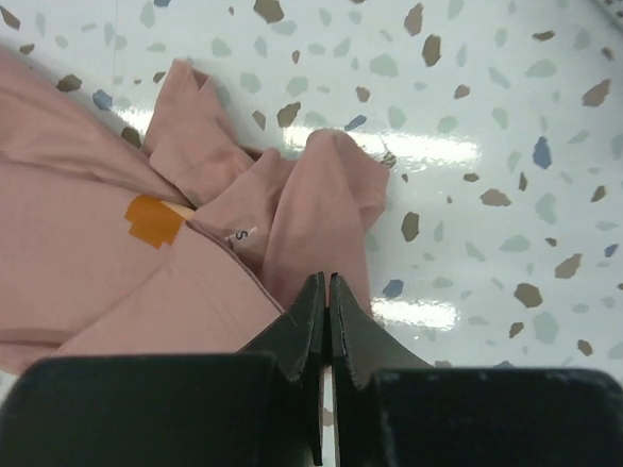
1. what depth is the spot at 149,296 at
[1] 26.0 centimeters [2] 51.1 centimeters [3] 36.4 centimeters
1
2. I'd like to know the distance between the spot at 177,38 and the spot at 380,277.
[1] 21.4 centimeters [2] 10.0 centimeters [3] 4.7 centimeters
1
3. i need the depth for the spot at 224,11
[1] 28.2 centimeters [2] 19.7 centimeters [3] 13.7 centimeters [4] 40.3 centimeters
1
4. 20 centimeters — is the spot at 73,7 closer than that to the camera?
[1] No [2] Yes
1
